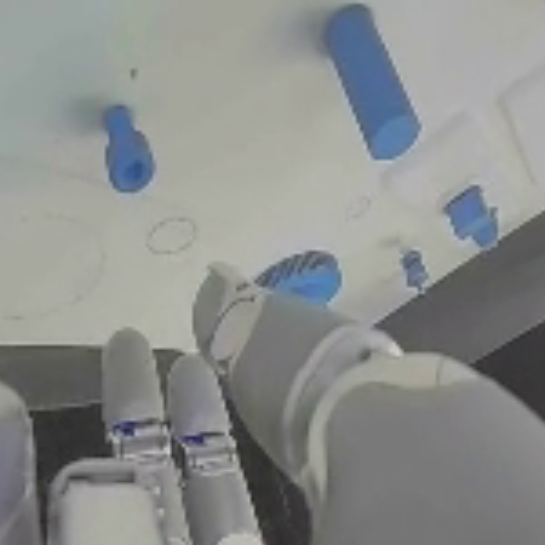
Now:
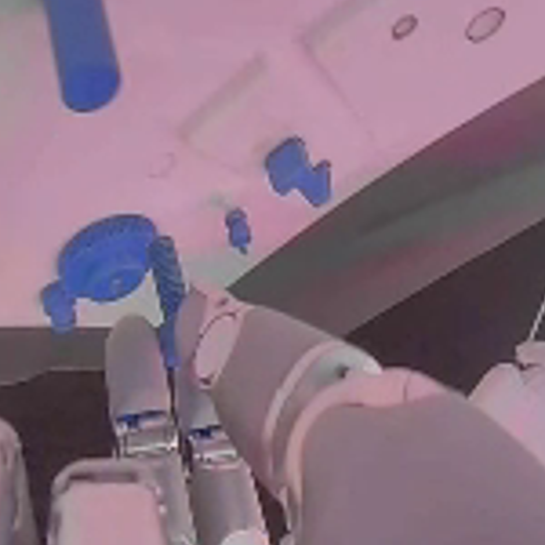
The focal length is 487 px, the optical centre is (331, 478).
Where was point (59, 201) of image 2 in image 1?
[267, 234]
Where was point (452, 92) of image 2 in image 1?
out of view
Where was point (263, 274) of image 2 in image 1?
[414, 307]
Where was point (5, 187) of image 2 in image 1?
[225, 216]
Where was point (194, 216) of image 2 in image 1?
[373, 255]
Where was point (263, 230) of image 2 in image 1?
[435, 271]
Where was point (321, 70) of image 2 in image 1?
[510, 127]
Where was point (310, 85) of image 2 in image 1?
[498, 140]
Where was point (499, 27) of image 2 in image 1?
out of view
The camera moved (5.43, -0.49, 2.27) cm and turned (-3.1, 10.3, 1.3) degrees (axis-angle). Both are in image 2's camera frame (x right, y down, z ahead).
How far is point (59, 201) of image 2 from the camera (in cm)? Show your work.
In image 1: (267, 234)
Lens distortion: too large to triangulate
Depth by eye ~ 20.0 cm
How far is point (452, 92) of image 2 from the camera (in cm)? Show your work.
In image 1: out of view, so can't triangulate
Depth by eye ~ 25.9 cm
